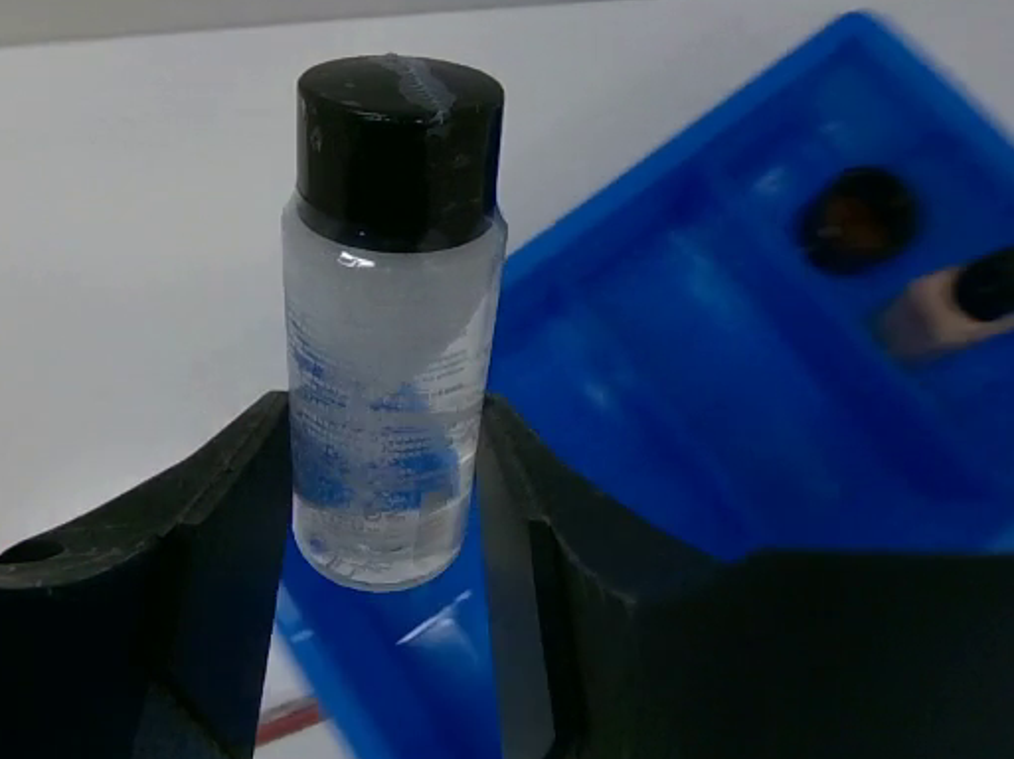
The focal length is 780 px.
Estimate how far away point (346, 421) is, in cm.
12.2
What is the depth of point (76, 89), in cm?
45.7
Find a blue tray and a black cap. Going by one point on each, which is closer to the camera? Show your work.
Blue tray: pixel (710, 376), depth ≈ 37.3 cm
Black cap: pixel (400, 131), depth ≈ 9.6 cm
Depths: 9.6 < 37.3
Closer to the camera: black cap
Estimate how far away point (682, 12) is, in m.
0.430
